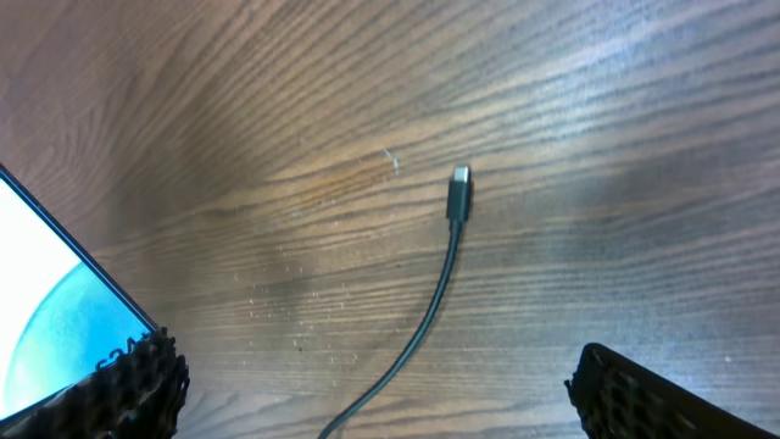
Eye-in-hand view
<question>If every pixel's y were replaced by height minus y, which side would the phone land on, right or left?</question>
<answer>left</answer>
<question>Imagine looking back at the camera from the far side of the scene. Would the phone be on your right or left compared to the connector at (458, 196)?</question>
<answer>right</answer>
